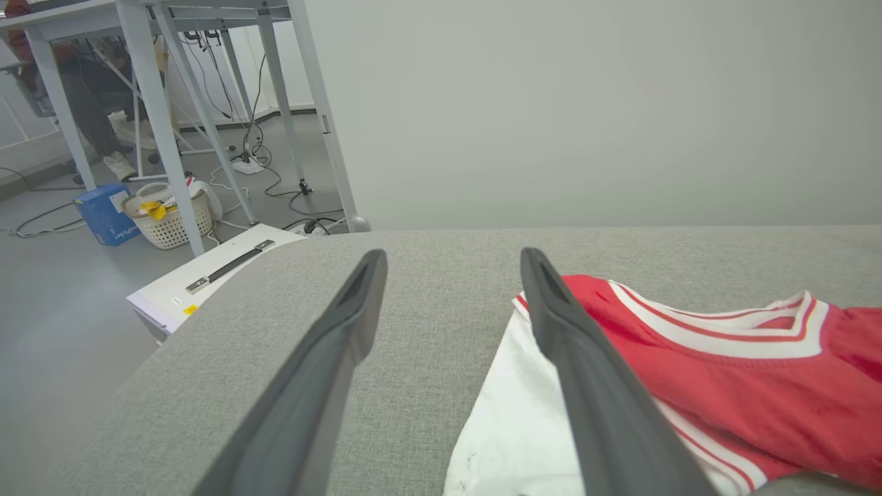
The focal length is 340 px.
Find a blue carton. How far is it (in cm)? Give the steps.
Position in the image: (104, 213)
Edges: (96, 187), (124, 242)
Size in the image = √((124 − 96)² + (242 − 187)²) = 62 px
Actual size ≈ 19.3 cm
Depth = focal length × actual size / size in the image = 340 × 19.3 / 62 = 105.8 cm
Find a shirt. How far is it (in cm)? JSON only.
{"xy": [724, 385], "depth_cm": 17.2}
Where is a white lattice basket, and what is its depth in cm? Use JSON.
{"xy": [168, 221], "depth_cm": 99.0}
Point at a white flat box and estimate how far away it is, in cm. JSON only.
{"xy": [206, 276], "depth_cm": 64.5}
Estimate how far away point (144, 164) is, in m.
1.638
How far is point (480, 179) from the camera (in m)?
0.596
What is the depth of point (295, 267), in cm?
35.4
